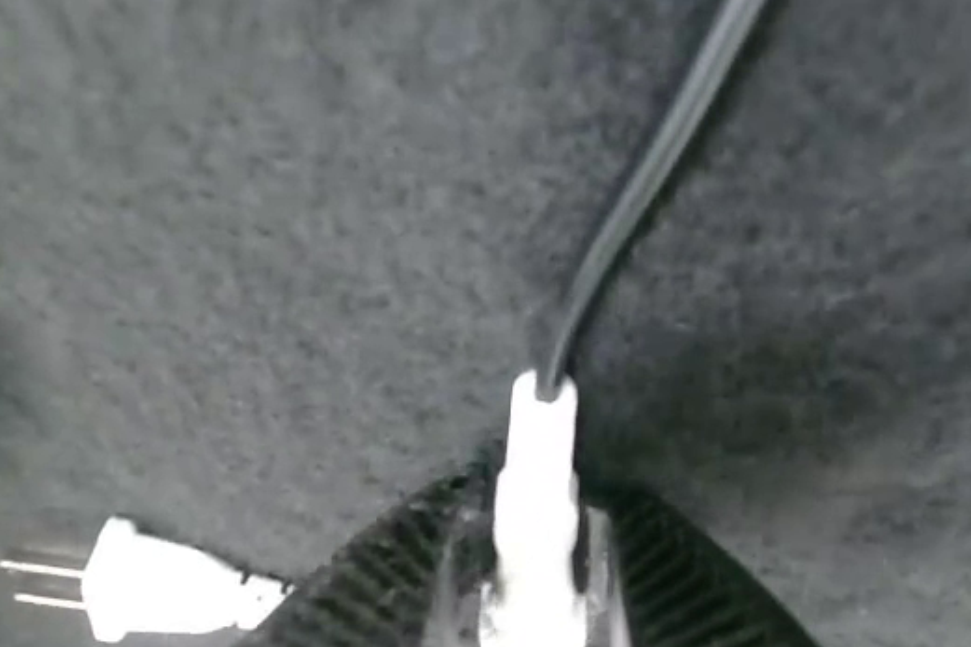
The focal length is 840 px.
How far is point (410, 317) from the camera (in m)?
0.105
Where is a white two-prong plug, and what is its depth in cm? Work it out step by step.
Location: (541, 437)
Opposite edges: (492, 529), (578, 529)
Size in pixels = 578 - 492 = 86 px
Real size: about 1.2 cm
Distance = focal length * real size / size in pixels = 840 * 1.2 / 86 = 11.7 cm
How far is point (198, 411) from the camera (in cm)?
12.7
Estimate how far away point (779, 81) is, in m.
0.074
